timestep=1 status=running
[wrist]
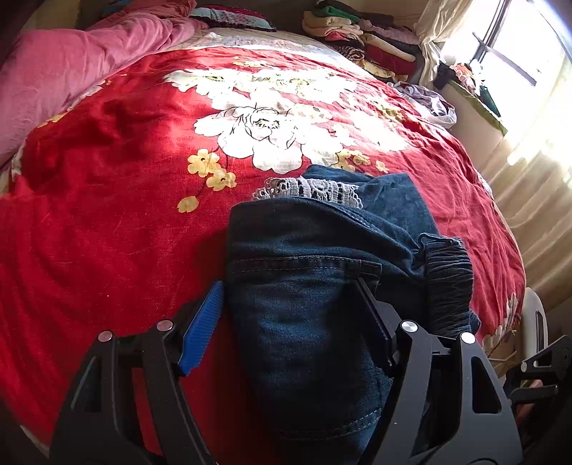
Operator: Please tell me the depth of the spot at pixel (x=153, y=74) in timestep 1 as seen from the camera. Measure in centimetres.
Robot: About 25.9 centimeters.
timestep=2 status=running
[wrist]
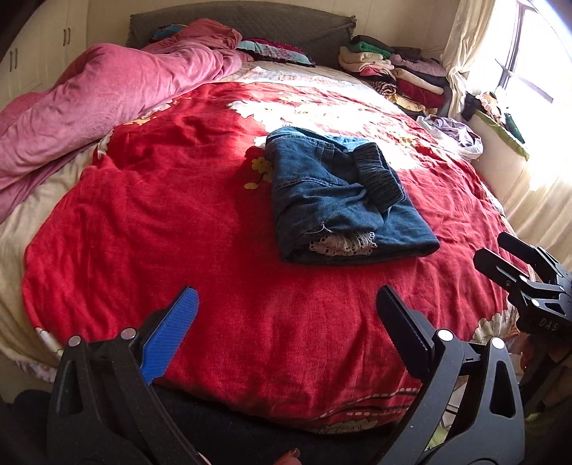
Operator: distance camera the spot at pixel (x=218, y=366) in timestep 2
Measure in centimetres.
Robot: About 13.4 centimeters.
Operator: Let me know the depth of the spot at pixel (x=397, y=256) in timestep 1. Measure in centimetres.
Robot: About 12.2 centimeters.
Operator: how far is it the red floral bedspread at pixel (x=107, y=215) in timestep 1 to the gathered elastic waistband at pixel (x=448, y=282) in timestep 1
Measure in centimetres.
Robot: About 23.9 centimeters.
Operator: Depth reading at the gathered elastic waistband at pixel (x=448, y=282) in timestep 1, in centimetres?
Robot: About 10.7 centimeters.
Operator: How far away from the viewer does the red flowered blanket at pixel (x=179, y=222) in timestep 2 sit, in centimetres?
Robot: About 19.7 centimeters.
